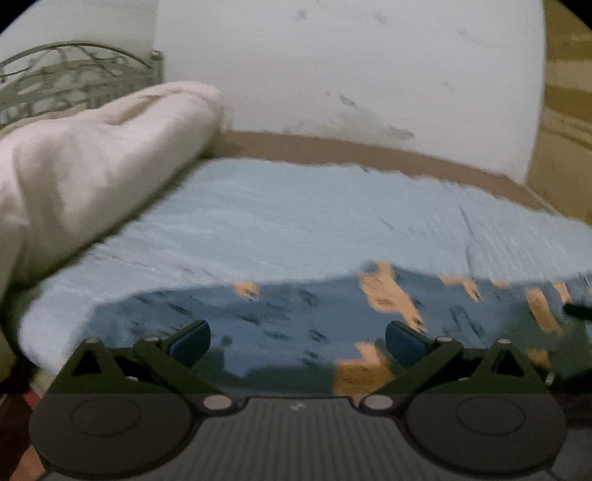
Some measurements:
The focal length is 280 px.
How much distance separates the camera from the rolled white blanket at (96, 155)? approximately 0.306 m
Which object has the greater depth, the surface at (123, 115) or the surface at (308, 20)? the surface at (308, 20)
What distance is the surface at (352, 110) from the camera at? approximately 1.289 m
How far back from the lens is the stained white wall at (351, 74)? approximately 1.179 m
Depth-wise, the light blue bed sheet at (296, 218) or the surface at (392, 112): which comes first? the light blue bed sheet at (296, 218)
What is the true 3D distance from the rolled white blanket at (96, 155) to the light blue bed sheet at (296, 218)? approximately 0.330 m
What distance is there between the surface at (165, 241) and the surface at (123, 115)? approximately 0.699 m
